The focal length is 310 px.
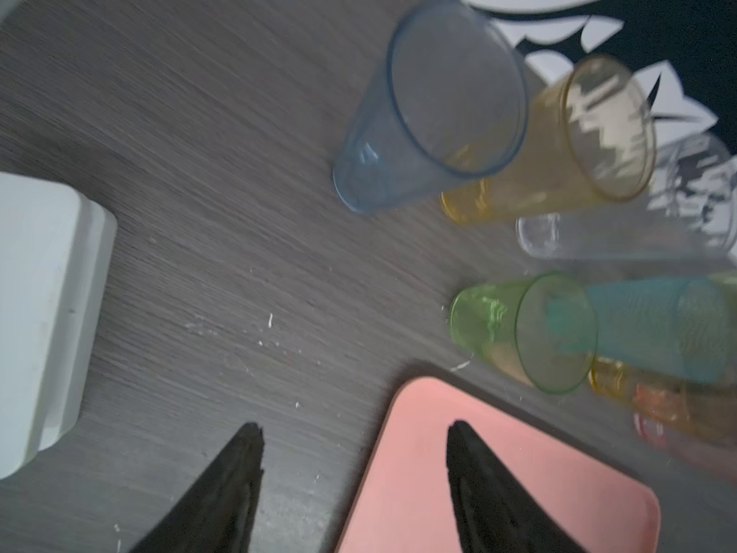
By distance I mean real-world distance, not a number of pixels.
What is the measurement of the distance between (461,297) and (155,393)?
0.26 m

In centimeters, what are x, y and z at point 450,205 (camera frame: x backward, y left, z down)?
(-30.3, -7.9, -6.5)

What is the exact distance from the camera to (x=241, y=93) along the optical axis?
24.4 centimetres

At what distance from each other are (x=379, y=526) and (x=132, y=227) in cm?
30.0

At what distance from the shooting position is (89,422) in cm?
20.1

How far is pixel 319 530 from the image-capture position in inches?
10.09

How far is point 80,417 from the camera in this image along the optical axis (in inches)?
7.86

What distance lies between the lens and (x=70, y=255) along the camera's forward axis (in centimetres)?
15.9

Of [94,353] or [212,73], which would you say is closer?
[94,353]

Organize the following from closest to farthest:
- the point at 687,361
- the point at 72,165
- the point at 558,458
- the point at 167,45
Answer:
the point at 72,165 → the point at 167,45 → the point at 687,361 → the point at 558,458

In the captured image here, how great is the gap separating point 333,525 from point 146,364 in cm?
19.0

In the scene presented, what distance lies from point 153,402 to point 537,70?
21.11 inches

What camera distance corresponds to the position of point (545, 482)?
1.141 ft

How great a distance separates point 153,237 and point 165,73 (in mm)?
118

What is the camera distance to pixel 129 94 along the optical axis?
214mm

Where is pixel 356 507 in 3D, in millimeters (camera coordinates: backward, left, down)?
(-261, 11, 177)

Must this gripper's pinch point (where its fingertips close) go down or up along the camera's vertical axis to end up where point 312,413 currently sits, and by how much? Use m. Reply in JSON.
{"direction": "down", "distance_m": 0.058}

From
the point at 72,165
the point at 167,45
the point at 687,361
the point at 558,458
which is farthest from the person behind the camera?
the point at 558,458

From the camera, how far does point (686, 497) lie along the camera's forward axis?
0.44 meters

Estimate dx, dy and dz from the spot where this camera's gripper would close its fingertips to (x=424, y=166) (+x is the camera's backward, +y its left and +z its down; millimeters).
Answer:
(-59, -33, -99)

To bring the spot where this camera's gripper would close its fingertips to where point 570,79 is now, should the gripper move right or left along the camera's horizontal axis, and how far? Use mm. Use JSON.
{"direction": "right", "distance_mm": 124}

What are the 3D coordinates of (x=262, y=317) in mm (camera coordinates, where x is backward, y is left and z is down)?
(-245, 86, 30)

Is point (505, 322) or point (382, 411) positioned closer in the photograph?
point (505, 322)

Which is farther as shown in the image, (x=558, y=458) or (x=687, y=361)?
(x=558, y=458)

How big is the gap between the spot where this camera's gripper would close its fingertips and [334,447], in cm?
19.0

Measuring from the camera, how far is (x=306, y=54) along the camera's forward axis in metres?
0.27

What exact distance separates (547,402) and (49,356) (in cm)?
42.5
